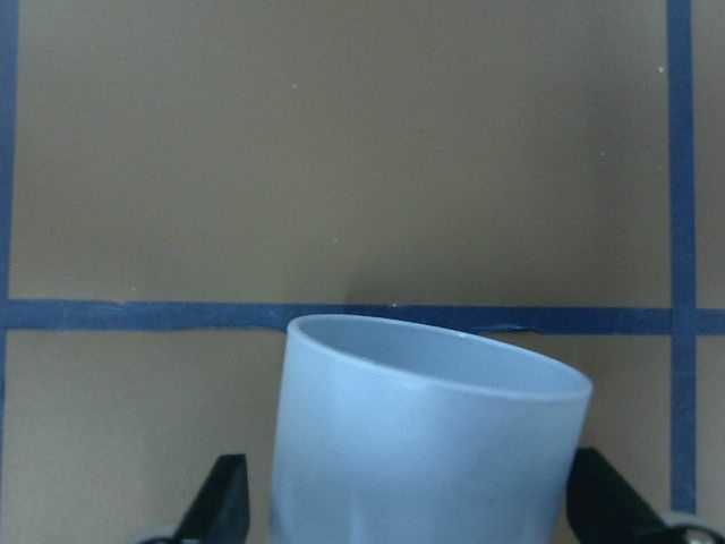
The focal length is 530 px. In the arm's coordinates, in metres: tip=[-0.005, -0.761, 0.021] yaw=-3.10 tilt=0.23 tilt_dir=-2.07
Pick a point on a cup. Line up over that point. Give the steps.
Cup: at (431, 453)
Going straight down, the gripper lands at: (404, 463)
Error right in the image ~ -0.002 m
Error up in the image ~ 0.015 m
Image right, in the arm's axes = (cos(yaw), sin(yaw)) = (cos(-3.10), sin(-3.10)) = (-0.999, -0.042)
Image up, in the arm's axes = (-sin(yaw), cos(yaw)) = (0.042, -0.999)
Move = error right * image right + error up * image up = -0.002 * (-0.999, -0.042) + 0.015 * (0.042, -0.999) = (0.003, -0.015) m
New position = tip + move = (-0.005, -0.761) + (0.003, -0.015) = (-0.002, -0.776) m
Distance to move = sqrt(0.003**2 + (-0.015)**2) = 0.015 m
Lined up before moving (within 0.02 m)? 0.015 < 0.02, so yes
